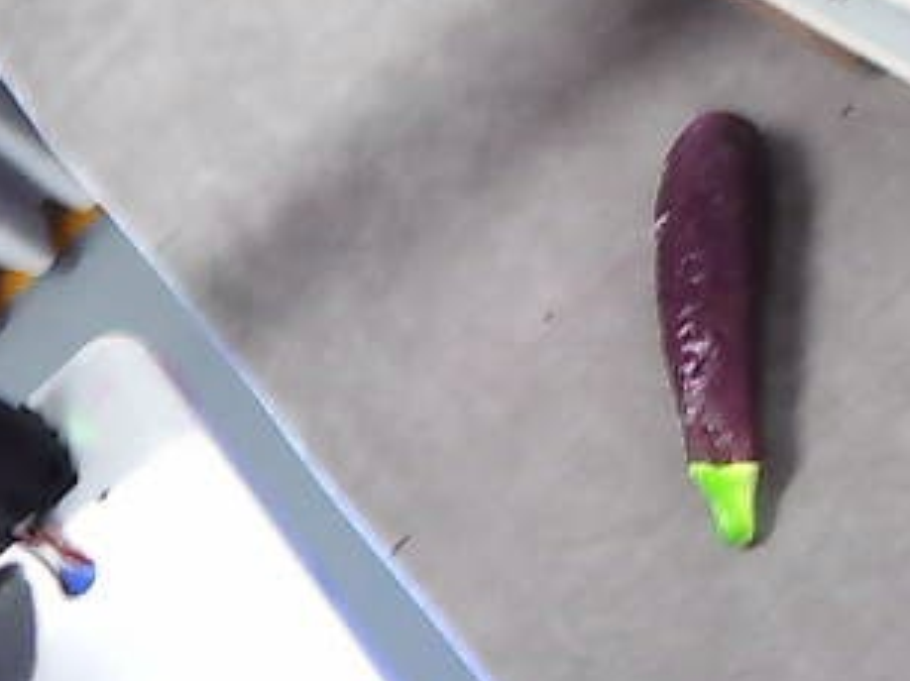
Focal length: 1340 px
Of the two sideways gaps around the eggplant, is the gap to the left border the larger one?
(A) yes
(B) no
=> A
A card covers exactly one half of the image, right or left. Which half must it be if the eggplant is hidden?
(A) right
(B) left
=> A
